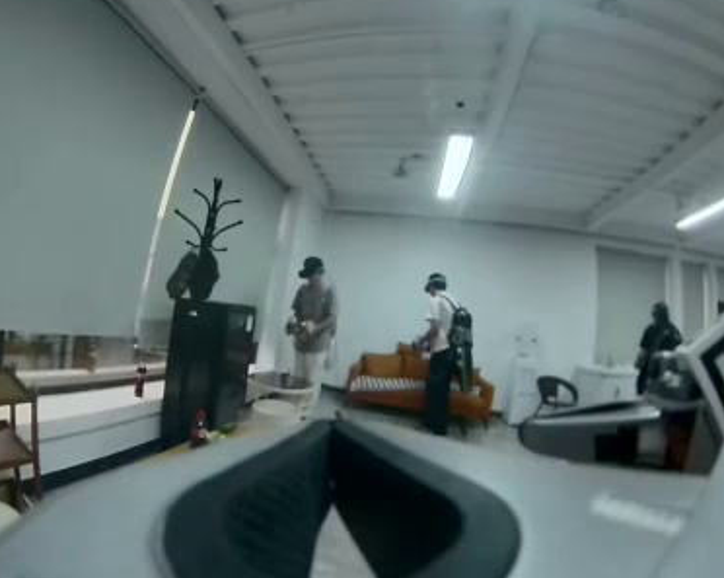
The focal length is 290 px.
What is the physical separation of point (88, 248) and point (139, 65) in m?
1.10

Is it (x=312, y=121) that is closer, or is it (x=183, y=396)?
(x=183, y=396)

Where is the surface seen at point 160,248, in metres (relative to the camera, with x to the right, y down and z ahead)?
(-1.276, -0.258, 1.594)

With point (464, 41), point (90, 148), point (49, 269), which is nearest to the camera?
point (49, 269)

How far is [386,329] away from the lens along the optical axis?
3.85 m

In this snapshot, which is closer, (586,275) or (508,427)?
(508,427)

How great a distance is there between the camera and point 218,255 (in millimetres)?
2196

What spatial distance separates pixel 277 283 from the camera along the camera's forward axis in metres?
3.14

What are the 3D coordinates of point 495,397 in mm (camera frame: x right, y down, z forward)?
(1695, 1366, 3528)

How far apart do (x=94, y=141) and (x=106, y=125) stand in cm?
11.6

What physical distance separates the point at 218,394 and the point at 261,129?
214.2 cm

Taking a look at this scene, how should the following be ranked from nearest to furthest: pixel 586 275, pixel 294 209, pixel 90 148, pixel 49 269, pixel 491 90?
pixel 49 269 < pixel 90 148 < pixel 491 90 < pixel 294 209 < pixel 586 275

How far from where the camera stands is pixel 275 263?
317.8 cm

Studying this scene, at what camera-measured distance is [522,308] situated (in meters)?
3.63

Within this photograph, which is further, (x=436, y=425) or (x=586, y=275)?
(x=586, y=275)

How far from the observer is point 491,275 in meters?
3.74

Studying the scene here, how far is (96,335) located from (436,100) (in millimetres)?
2792

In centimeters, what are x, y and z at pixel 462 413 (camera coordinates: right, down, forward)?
(110.6, 134.7, 306.3)

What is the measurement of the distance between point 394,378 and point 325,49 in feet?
10.91

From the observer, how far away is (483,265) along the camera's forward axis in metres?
3.77

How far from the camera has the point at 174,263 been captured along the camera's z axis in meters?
1.73

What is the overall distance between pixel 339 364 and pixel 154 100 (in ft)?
11.42

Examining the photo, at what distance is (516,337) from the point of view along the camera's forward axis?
11.786 ft
